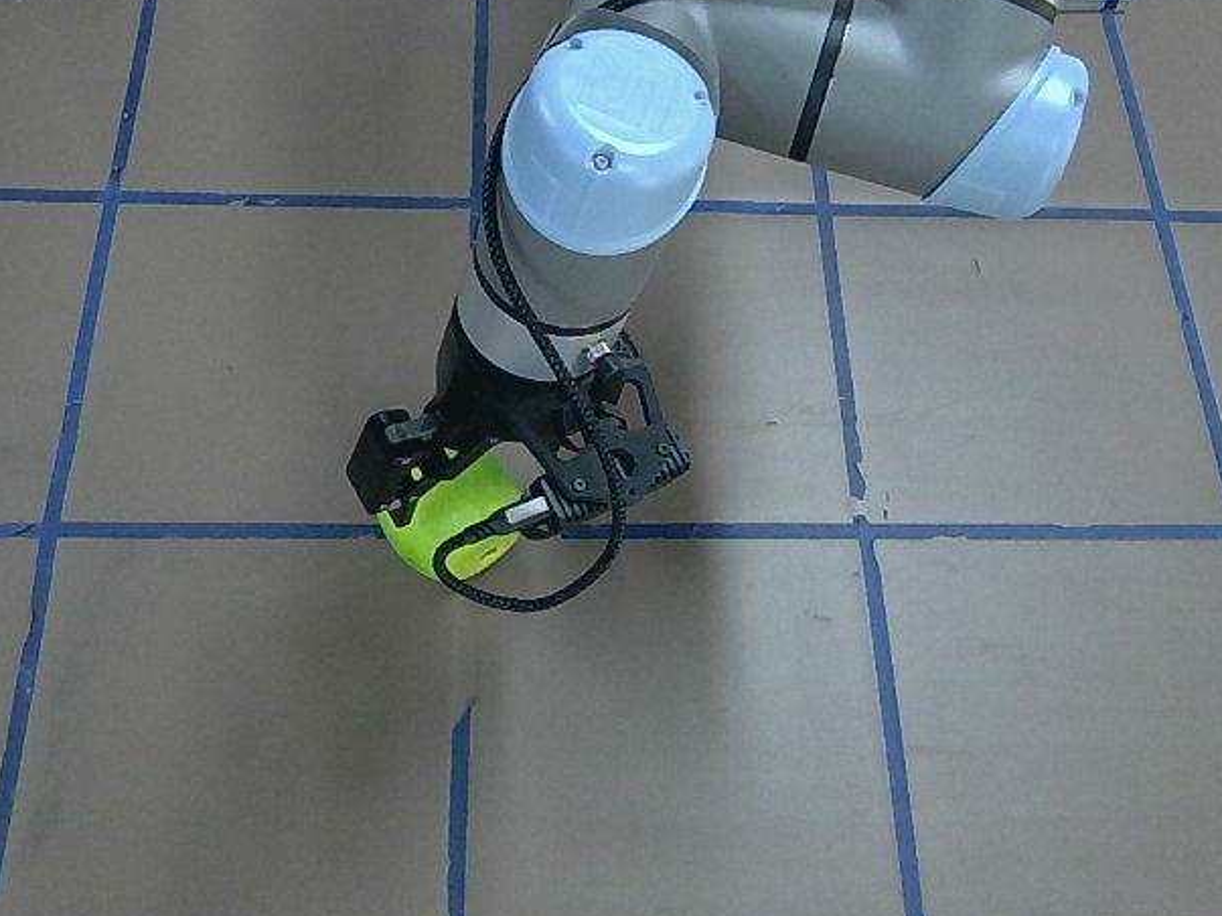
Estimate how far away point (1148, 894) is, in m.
0.767
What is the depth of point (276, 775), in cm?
77.6
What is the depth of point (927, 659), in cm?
82.8
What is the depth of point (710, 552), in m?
0.858
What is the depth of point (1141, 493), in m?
0.883
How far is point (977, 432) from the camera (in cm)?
90.1
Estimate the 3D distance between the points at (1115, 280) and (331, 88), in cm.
56.5
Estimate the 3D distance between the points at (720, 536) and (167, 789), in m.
0.346
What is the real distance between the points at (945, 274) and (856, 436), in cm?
14.1
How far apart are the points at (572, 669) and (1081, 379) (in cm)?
38.4
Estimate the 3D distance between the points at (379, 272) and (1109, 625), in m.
0.508
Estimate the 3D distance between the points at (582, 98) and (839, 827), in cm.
46.7
